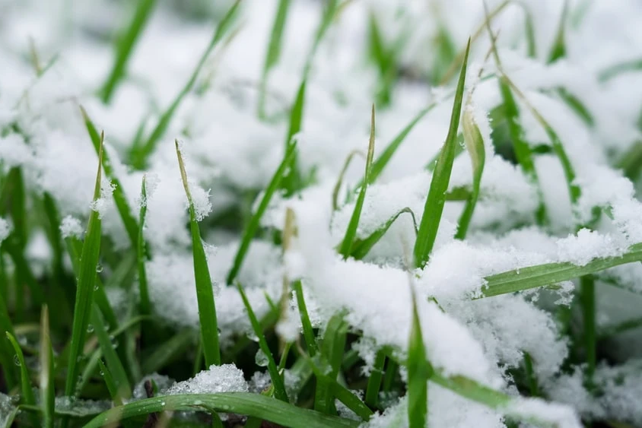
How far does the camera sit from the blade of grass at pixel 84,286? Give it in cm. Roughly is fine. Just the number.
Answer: 13
